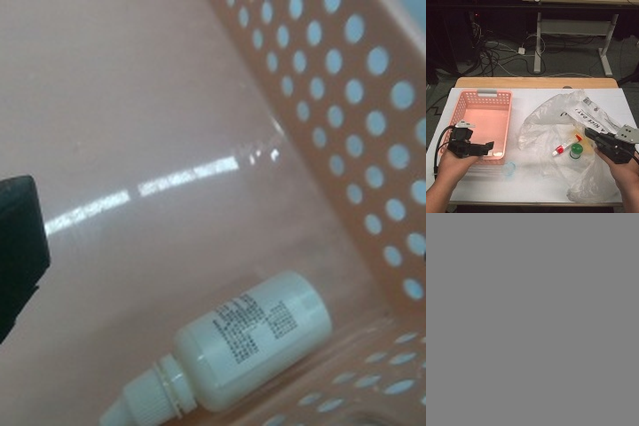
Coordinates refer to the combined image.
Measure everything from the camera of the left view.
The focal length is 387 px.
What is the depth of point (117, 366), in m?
0.148
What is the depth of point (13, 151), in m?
0.171
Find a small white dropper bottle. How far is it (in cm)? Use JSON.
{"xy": [254, 341], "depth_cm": 12.6}
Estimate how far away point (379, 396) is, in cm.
10.9
